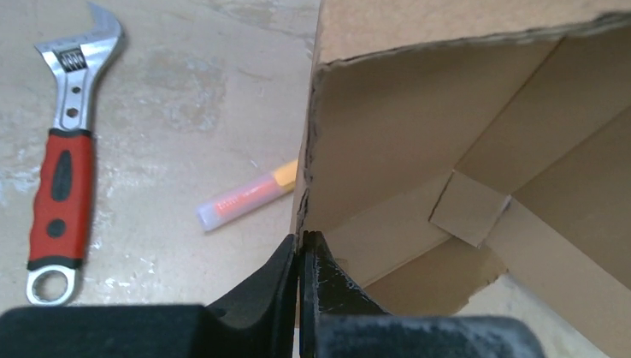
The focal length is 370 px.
Which is at less depth: the adjustable wrench @ [65, 190] or the counter @ [171, 71]?

The adjustable wrench.

depth of the spot at [20, 46]

Around 0.318 m.

How far from the counter @ [171, 71] is the adjustable wrench @ [65, 190]?

Around 0.137 m.

Of the spot at [179, 47] and the spot at [364, 330], which lies nearer to the camera?

The spot at [364, 330].

Give an estimate of the distance between the spot at [136, 157] and the spot at [364, 330].

Around 0.325 m.

How far from the camera would you say the spot at [610, 295] is?

Around 0.304 m.

From this vantage point, how far off is the spot at [48, 57]?

Around 0.306 m.

